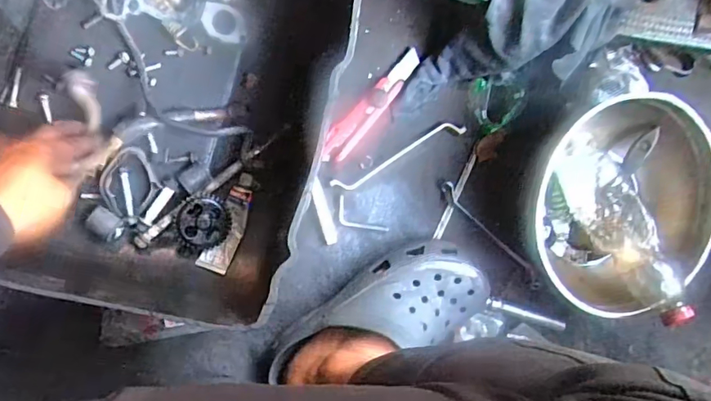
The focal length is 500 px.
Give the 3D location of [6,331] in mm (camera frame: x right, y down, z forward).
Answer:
(-362, 136, 523)

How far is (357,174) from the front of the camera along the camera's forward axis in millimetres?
608

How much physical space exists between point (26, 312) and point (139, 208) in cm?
15.9

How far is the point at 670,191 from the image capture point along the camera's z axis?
622mm

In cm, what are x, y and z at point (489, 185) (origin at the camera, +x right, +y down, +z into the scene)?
(17.9, -2.0, 67.4)

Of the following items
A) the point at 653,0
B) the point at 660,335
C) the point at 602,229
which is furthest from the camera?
the point at 660,335

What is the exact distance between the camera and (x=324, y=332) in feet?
1.862

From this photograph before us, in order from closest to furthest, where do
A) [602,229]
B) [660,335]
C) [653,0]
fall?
1. [653,0]
2. [602,229]
3. [660,335]

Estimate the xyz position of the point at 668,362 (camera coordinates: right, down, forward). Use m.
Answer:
(0.422, 0.217, 0.678)

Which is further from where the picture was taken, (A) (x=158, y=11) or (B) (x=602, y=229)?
(B) (x=602, y=229)

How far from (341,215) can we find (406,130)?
13.3 cm

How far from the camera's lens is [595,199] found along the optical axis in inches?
24.15

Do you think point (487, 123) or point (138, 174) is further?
point (487, 123)

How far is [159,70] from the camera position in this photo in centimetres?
53.8

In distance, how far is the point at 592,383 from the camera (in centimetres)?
21.3

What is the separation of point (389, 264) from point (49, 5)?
1.480ft

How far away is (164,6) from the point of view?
1.723 feet

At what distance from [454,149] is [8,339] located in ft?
1.762

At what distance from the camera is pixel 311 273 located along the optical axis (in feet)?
1.926

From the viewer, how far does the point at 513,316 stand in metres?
0.649

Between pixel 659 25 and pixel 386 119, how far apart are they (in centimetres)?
30.9

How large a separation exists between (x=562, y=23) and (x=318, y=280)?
37.6cm
